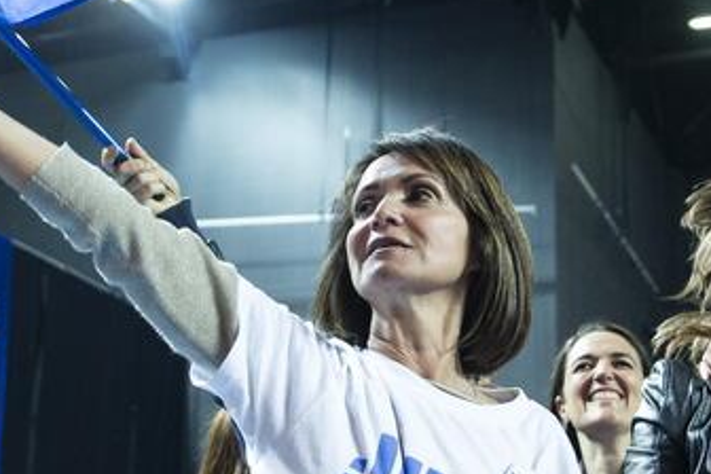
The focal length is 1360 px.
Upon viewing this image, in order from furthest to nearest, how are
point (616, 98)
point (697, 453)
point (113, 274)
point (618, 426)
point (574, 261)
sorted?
point (616, 98)
point (574, 261)
point (618, 426)
point (697, 453)
point (113, 274)

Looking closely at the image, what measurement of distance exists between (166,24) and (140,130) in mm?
888

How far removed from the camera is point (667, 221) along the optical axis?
555 inches

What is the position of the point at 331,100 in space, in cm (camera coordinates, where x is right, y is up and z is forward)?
(-18, 105, 1050)

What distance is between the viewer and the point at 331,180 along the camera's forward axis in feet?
33.6

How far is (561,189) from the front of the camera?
9.83 meters

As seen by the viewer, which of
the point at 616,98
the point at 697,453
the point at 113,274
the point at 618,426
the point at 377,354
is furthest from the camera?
the point at 616,98

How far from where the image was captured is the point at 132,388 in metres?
10.1

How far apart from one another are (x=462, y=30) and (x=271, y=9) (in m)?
1.54

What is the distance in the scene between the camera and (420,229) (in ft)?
5.68

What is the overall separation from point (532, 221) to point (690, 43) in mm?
3566

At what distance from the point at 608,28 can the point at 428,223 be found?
10655mm

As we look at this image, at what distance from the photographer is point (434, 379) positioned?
5.69 ft

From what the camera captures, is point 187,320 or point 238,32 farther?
point 238,32

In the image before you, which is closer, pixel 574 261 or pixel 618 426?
pixel 618 426

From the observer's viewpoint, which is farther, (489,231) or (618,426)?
(618,426)

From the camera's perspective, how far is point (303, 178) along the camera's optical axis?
1033 centimetres

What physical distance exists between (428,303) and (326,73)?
29.3ft

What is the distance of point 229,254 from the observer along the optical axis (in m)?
10.2

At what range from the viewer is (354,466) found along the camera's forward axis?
1.48 meters

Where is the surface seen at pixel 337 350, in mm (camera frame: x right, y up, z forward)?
(-20, -131, 1590)

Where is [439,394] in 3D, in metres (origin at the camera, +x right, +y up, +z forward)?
(0.10, -0.19, 1.65)

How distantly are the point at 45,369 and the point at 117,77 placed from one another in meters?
3.09
